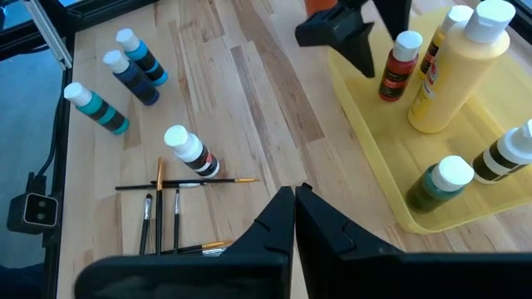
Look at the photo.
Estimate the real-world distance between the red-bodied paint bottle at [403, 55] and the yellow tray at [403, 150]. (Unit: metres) roughly 0.119 m
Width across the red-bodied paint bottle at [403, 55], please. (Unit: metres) roughly 0.032 m
